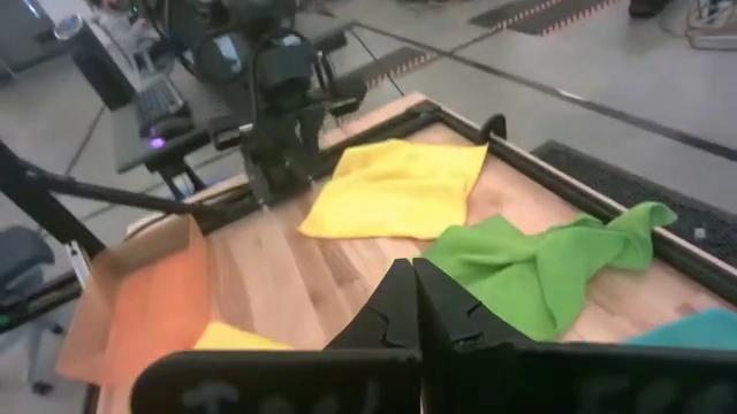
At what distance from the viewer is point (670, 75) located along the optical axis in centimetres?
216.7

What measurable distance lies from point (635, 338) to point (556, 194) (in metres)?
0.241

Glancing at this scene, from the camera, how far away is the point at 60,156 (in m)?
3.653

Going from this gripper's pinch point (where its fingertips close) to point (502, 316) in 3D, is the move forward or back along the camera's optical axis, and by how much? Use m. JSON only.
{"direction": "forward", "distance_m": 0.324}

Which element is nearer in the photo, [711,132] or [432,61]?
[711,132]

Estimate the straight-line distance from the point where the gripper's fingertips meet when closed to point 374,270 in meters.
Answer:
0.453

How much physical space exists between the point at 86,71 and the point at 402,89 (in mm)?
2091

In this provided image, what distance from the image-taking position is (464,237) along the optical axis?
516mm

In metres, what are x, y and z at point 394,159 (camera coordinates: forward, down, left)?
(0.725, -0.098, -0.047)

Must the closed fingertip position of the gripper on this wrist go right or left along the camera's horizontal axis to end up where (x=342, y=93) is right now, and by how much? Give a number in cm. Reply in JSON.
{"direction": "left", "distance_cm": 4.3}

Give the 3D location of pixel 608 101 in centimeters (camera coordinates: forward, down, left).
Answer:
(214.3, -62.5, -137.6)

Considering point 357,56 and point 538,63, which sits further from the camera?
point 357,56

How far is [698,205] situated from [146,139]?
1.352 metres

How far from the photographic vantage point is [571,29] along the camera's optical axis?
9.865 feet

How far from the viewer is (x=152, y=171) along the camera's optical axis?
1.007 m

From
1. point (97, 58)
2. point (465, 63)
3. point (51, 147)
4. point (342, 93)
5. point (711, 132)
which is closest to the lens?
point (342, 93)

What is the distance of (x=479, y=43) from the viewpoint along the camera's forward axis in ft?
10.798

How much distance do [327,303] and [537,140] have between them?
1.878 m

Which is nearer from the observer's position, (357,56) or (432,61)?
(432,61)

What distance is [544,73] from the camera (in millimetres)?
2593

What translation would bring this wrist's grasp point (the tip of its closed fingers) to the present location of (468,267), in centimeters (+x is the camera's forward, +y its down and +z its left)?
(38.1, 5.7, -11.8)

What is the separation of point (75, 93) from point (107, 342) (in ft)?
18.900

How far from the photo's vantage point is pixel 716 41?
2.264 meters

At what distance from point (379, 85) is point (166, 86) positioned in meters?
2.145

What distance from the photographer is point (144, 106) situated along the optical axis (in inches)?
46.95

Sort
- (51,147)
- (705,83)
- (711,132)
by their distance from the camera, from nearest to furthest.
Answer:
(711,132) < (705,83) < (51,147)

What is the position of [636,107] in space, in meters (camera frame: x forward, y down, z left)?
(2.028, -0.561, -1.455)
